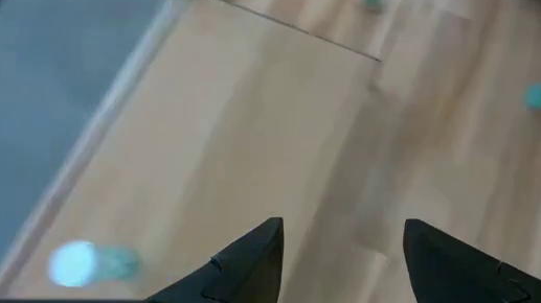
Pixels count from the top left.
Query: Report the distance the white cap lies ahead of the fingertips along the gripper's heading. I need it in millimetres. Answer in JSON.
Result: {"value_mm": 79}
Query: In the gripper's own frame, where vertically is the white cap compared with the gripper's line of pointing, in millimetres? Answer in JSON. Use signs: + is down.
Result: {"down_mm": 66}
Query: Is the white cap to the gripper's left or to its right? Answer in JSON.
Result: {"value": "left"}
